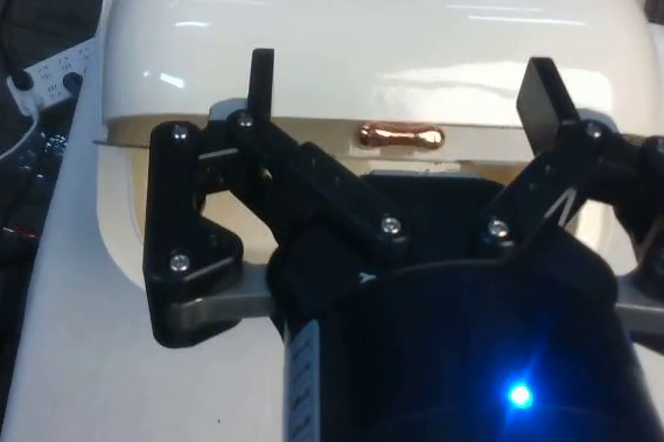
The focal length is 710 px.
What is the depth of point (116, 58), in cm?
37.5
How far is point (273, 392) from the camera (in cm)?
62.8
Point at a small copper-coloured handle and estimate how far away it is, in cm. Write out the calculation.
Position in the image: (375, 133)
Endpoints: (358, 134), (443, 137)
Apparent span = √((443 - 358)² + (137 - 134)²) = 85 px
Real span ≈ 4.3 cm
Depth = focal length × real span / apparent span = 710 × 4.3 / 85 = 35.9 cm
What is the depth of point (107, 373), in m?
0.621
